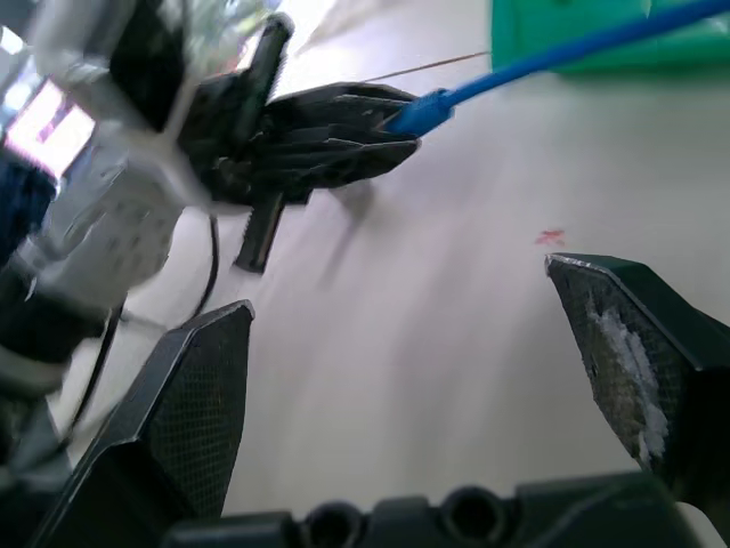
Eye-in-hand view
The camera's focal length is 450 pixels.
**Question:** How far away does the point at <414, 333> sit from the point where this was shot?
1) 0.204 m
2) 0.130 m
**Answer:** 1

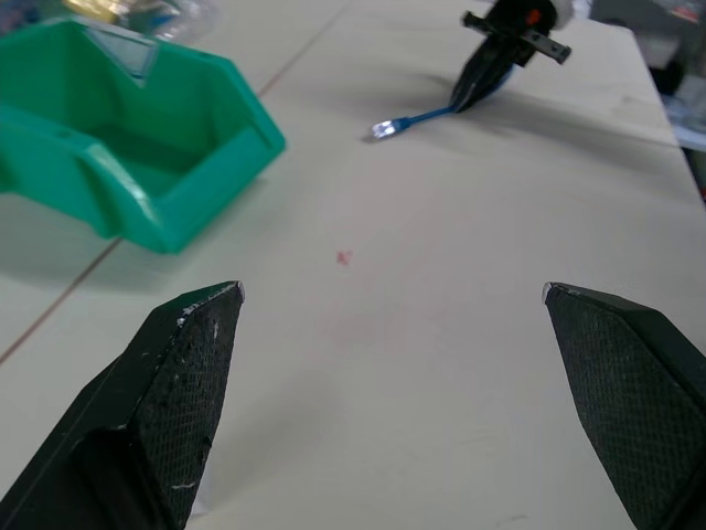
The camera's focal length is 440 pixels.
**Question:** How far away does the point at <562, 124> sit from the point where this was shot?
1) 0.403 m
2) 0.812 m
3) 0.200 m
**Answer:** 1

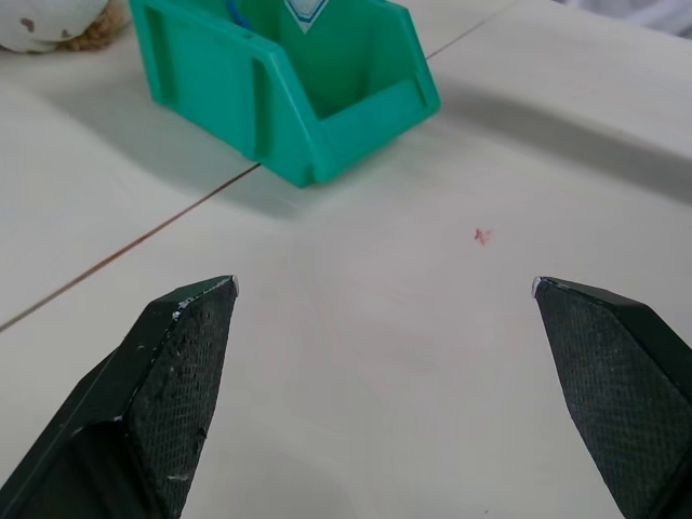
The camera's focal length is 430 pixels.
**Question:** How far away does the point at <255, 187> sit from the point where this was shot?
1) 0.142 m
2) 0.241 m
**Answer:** 2

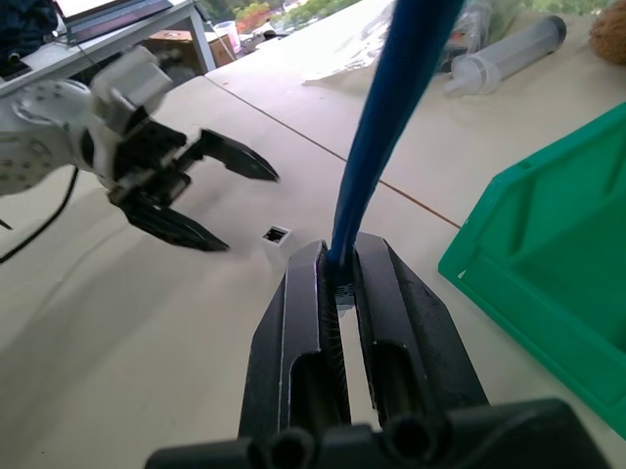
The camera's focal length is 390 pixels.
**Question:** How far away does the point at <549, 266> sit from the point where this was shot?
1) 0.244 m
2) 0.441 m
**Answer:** 1

